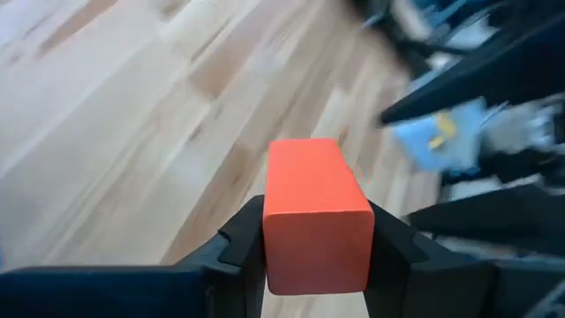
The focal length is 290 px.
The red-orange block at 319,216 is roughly 30 mm across.
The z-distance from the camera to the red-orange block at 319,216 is 77 mm.
